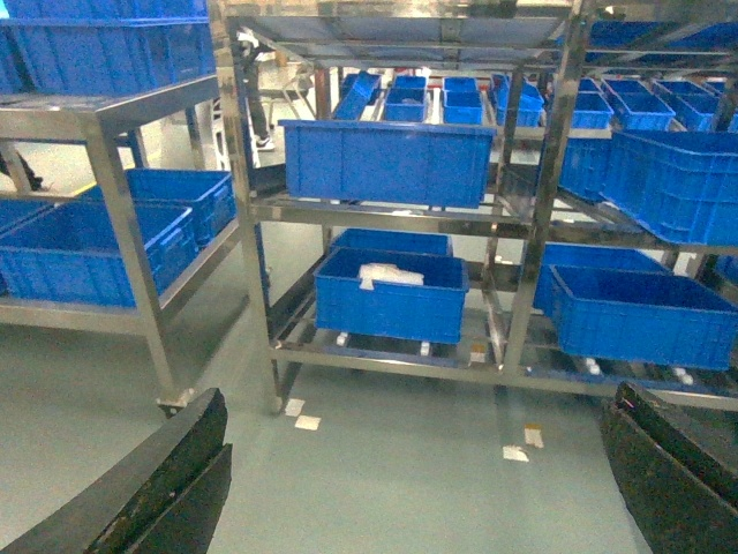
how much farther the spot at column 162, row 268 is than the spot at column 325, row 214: 8.6in
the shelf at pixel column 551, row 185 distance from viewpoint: 36.8in
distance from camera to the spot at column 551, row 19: 32.7in
